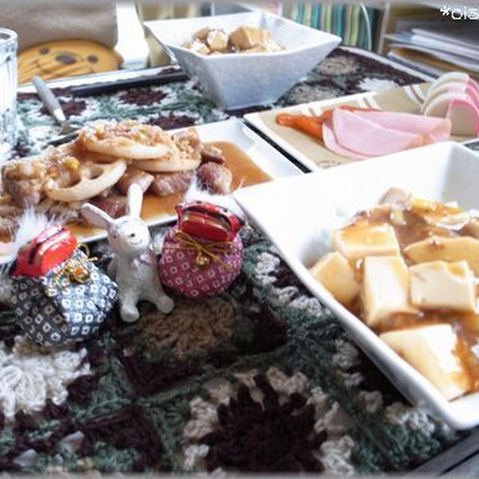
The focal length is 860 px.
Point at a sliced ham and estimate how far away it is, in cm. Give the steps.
Position in the image: (412, 124)
Opposite edges: (355, 112), (450, 132)
Span in the image = √((450 - 355)² + (132 - 112)²) = 97 px
Physical span ≈ 7.5 cm
Distance from the camera = focal length · physical span / span in the image = 860 · 7.5 / 97 = 66.5 cm
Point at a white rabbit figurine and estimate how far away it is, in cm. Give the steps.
Position in the image: (131, 256)
Opposite edges: (128, 188), (137, 319)
Span in the image = √((137 - 128)² + (319 - 188)²) = 131 px
Physical span ≈ 7.5 cm
Distance from the camera = focal length · physical span / span in the image = 860 · 7.5 / 131 = 49.2 cm
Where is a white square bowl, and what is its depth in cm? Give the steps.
Position in the image: (245, 66)
Opposite edges: (169, 53), (322, 59)
Span in the image = √((322 - 169)² + (59 - 53)²) = 153 px
Physical span ≈ 12.8 cm
Distance from the camera = focal length · physical span / span in the image = 860 · 12.8 / 153 = 71.9 cm
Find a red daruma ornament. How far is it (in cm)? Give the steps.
Position in the image: (201, 250)
Opposite edges: (187, 296), (216, 206)
Span in the image = √((216 - 187)² + (296 - 206)²) = 95 px
Physical span ≈ 5.5 cm
Distance from the camera = focal length · physical span / span in the image = 860 · 5.5 / 95 = 49.8 cm
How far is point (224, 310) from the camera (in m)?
0.498
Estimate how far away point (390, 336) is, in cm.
43.9
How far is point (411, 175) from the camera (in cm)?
54.9
